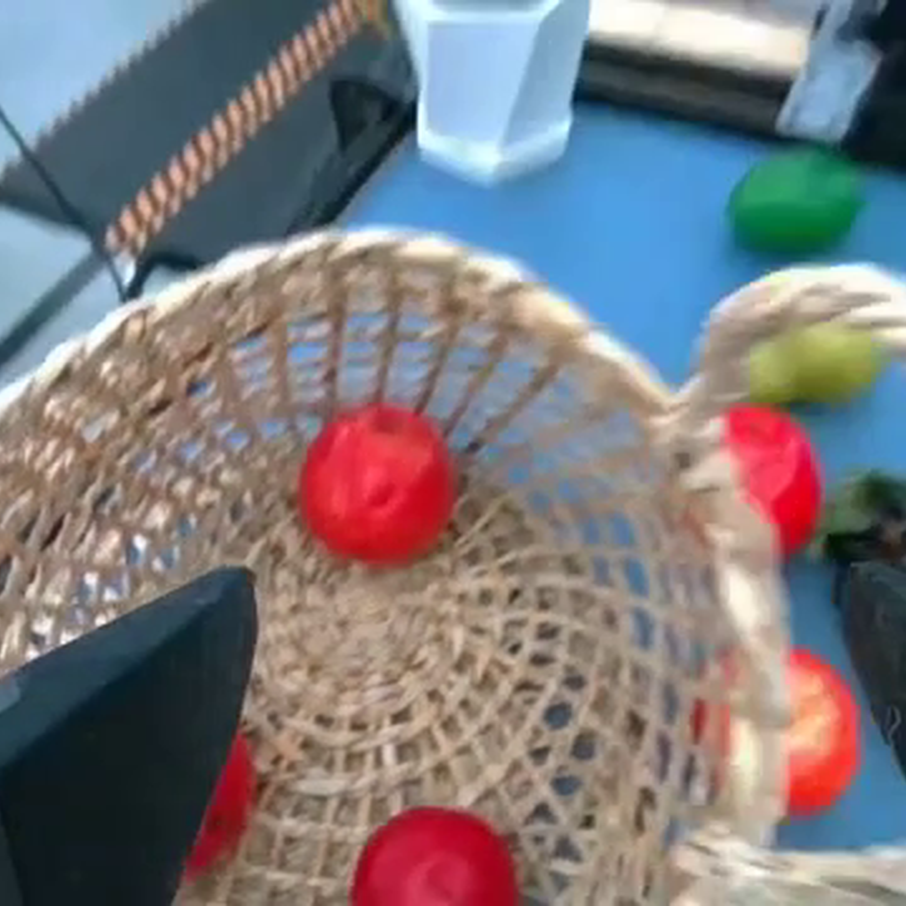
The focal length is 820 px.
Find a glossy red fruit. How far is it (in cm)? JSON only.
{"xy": [376, 469], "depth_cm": 38.8}
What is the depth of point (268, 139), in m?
2.060
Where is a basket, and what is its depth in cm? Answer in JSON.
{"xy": [481, 678], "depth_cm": 41.3}
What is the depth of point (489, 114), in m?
0.593
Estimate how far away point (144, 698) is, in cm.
7.7
